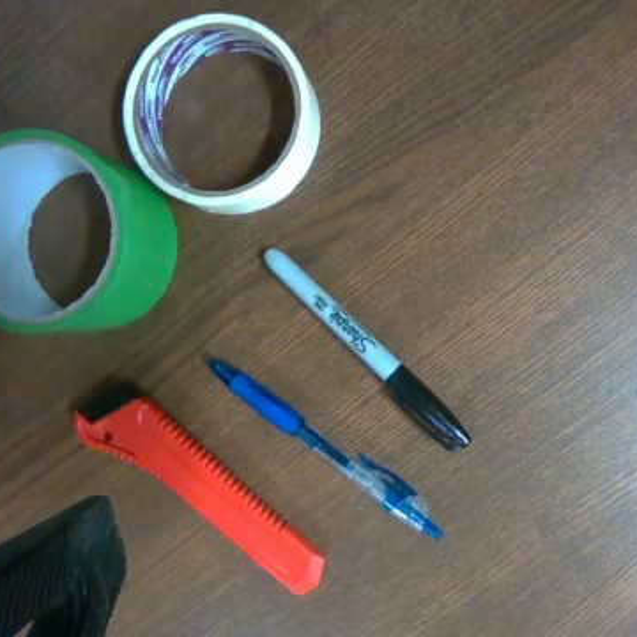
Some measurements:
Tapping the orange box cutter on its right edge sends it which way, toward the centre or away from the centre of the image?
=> away from the centre
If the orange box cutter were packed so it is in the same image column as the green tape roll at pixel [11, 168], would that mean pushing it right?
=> no
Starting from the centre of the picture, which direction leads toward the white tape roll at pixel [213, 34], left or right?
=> left
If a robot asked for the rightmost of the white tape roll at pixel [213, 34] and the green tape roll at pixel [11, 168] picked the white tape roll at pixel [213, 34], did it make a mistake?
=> no
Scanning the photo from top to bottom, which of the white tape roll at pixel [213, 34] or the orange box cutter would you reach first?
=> the white tape roll
